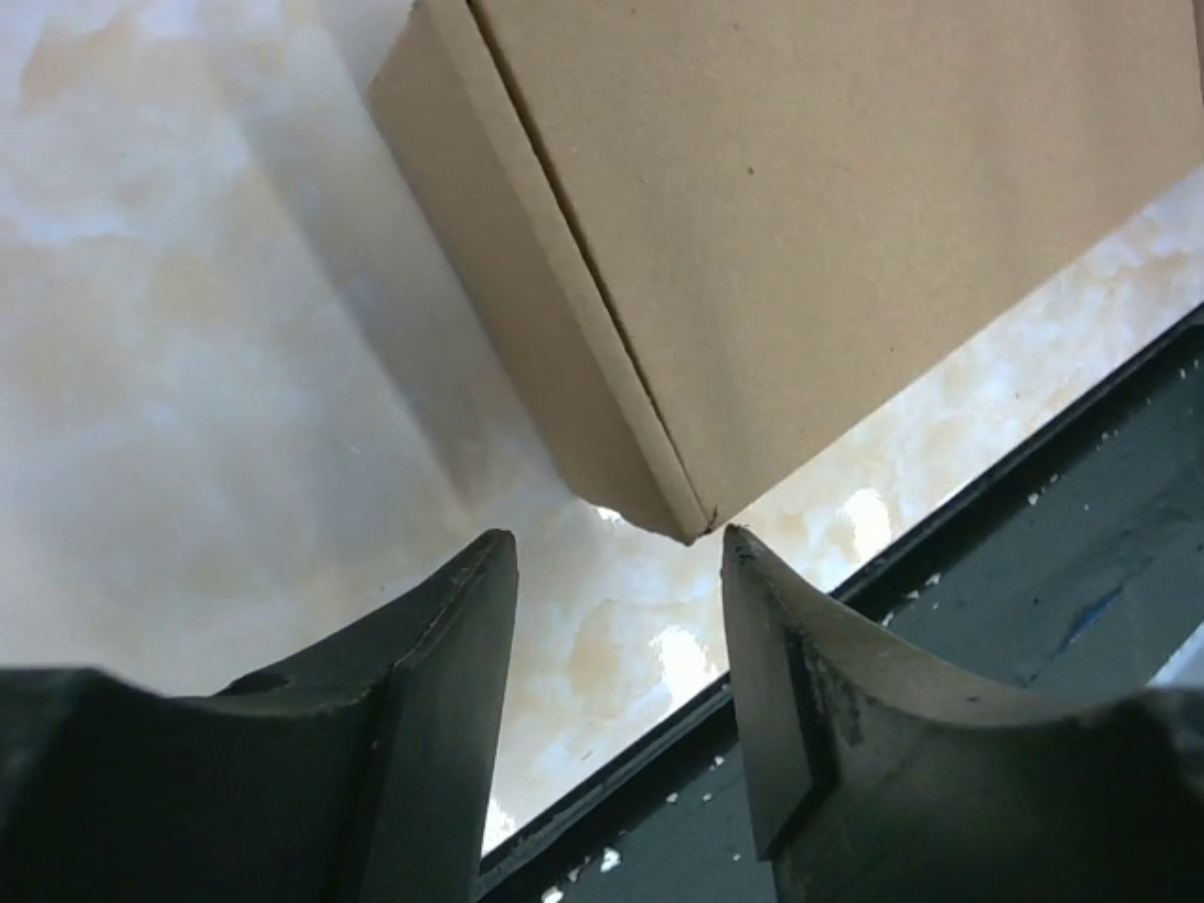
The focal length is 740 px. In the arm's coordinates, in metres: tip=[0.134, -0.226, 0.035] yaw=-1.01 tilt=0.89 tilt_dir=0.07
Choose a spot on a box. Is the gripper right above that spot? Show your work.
Box: pixel (809, 226)
Going straight down, the gripper lands at: (562, 523)
Gap right in the image ≈ 0.020 m
Gap up in the image ≈ 0.060 m
Image right, in the arm's axes = (cos(yaw), sin(yaw)) = (cos(-1.01), sin(-1.01)) = (0.532, -0.847)
Image up, in the arm's axes = (-sin(yaw), cos(yaw)) = (0.847, 0.532)
Move = gap right × image right + gap up × image up = 0.020 × (0.532, -0.847) + 0.060 × (0.847, 0.532) = (0.061, 0.015) m
New position = tip + move = (0.134, -0.226) + (0.061, 0.015) = (0.195, -0.211) m
Length of the move = √(0.061² + 0.015²) = 0.063 m
Lined up (within 0.02 m)? 0.063 ≥ 0.02, so no
